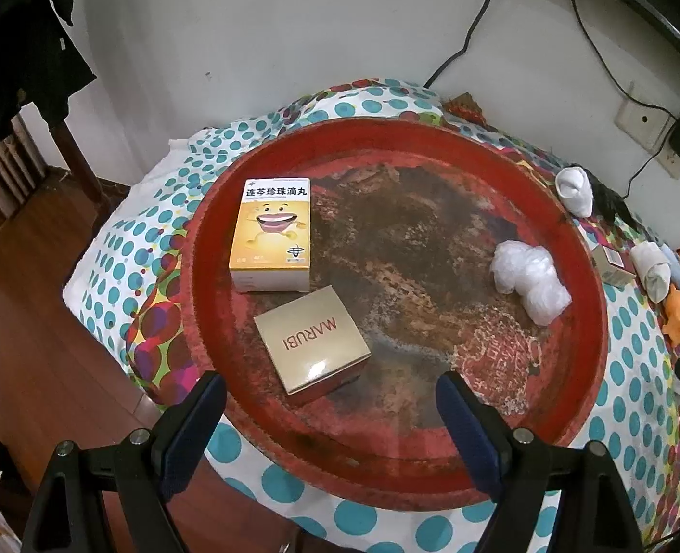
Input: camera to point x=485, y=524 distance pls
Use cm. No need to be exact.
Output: Point x=485, y=524 sits about 12cm away.
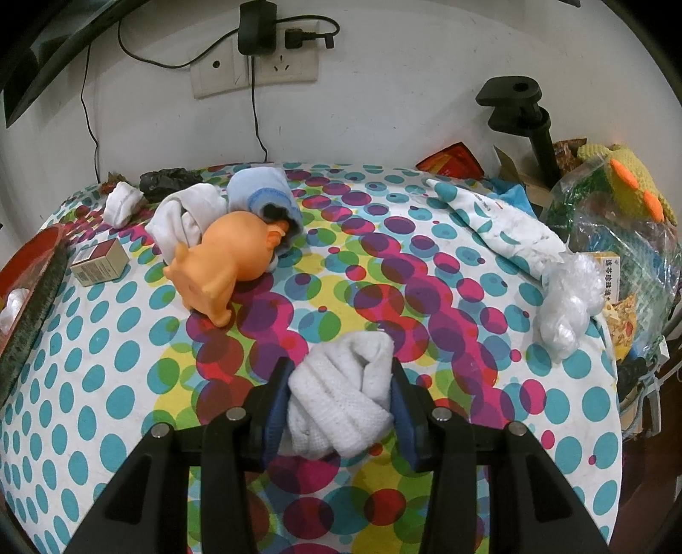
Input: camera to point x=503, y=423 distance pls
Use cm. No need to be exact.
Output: Point x=503, y=423 sits about 11cm away.
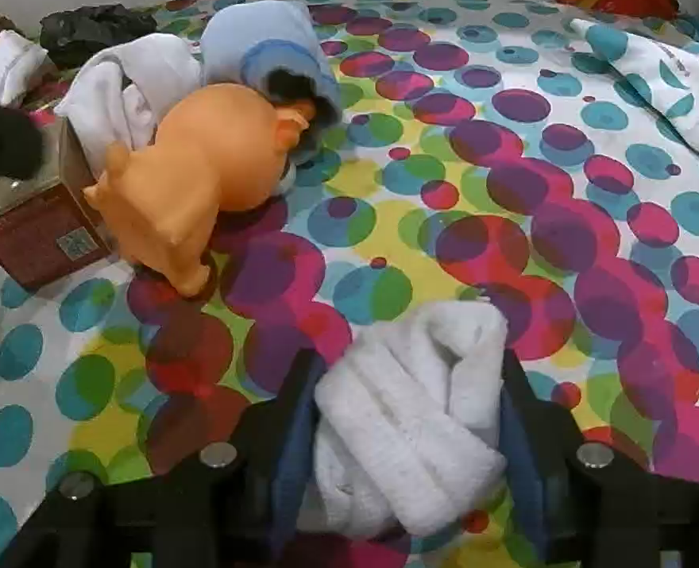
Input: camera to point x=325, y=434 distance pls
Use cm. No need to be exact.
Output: Point x=325, y=434 sits about 10cm away.
